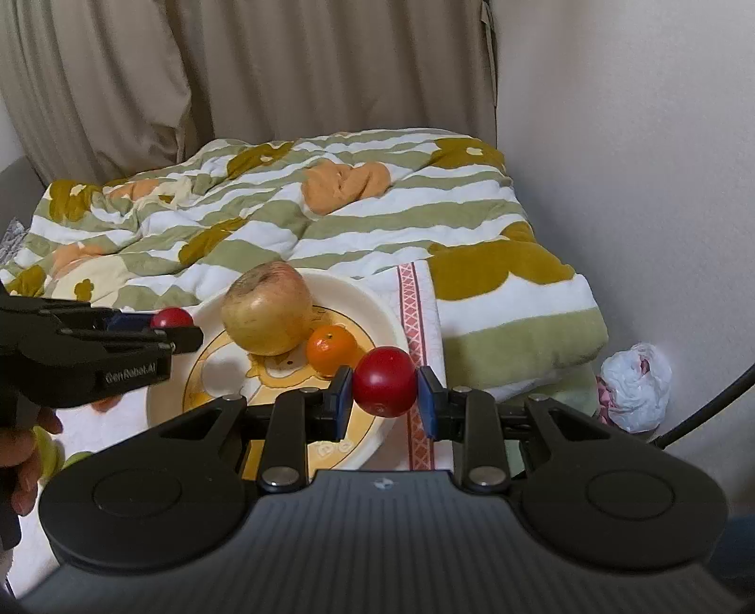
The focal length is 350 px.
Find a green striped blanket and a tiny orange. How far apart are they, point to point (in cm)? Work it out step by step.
Green striped blanket: pixel (153, 239), depth ≈ 76.5 cm
Tiny orange: pixel (331, 346), depth ≈ 23.9 cm
Offset across the image ≈ 58.2 cm
Depth offset = 76.5 − 23.9 = 52.6 cm
Total distance = √(offset across the image² + depth offset²) = √(58.2² + 52.6²) = 78.4 cm
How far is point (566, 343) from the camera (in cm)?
38.5
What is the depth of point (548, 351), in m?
0.388
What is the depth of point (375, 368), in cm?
13.2
